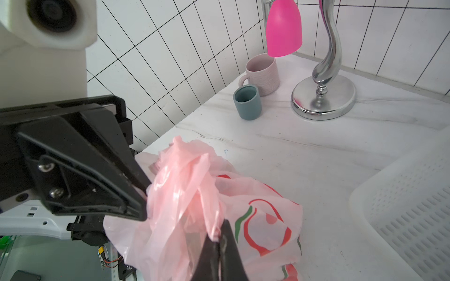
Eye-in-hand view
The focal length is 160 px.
Determine the vector, in centimetres, from the camera's origin to the grey-blue cup, with components along x right, y down, z forward. (7.1, -12.2, 48.2)
With the camera at the origin and axes x right, y down, z forward, what are the coordinates of the pale pink mug in centimetres? (13.6, -17.5, 47.5)
